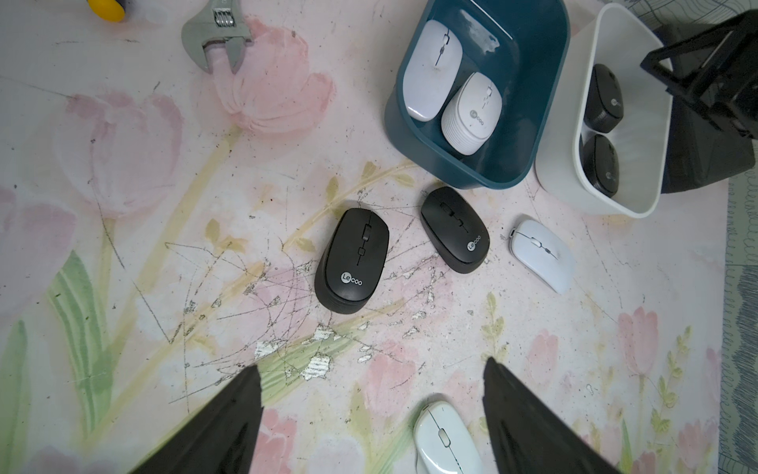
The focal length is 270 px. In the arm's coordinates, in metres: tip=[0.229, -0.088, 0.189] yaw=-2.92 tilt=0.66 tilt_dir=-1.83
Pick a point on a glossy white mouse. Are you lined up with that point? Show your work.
Glossy white mouse: at (538, 247)
Spot straight below the gripper: (312, 304)
Offset right in the image ≈ 0.271 m
Offset up in the image ≈ 0.054 m
Image right, in the arm's axes = (cos(yaw), sin(yaw)) = (cos(-2.92), sin(-2.92)) = (-0.976, -0.220)
Image up, in the arm's axes = (-sin(yaw), cos(yaw)) = (0.220, -0.976)
Move = offset right · image right + offset up · image up = 0.271 · (-0.976, -0.220) + 0.054 · (0.220, -0.976) = (-0.253, -0.112) m
Target = tip + move = (0.229, -0.088) + (-0.253, -0.112) = (-0.024, -0.200) m
Length of the move = √((-0.253)² + (-0.112)²) = 0.277 m
Lined up (within 0.02 m)? 0.277 ≥ 0.02, so no
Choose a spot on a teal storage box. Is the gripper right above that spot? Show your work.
Teal storage box: at (511, 35)
Spot straight below the gripper: (312, 304)
Offset right in the image ≈ 0.249 m
Offset up in the image ≈ 0.316 m
Image right, in the arm's axes = (cos(yaw), sin(yaw)) = (cos(-2.92), sin(-2.92)) = (-0.976, -0.220)
Image up, in the arm's axes = (-sin(yaw), cos(yaw)) = (0.220, -0.976)
Move = offset right · image right + offset up · image up = 0.249 · (-0.976, -0.220) + 0.316 · (0.220, -0.976) = (-0.174, -0.363) m
Target = tip + move = (0.229, -0.088) + (-0.174, -0.363) = (0.055, -0.451) m
Length of the move = √((-0.174)² + (-0.363)²) = 0.403 m
Lined up (within 0.02 m)? 0.403 ≥ 0.02, so no
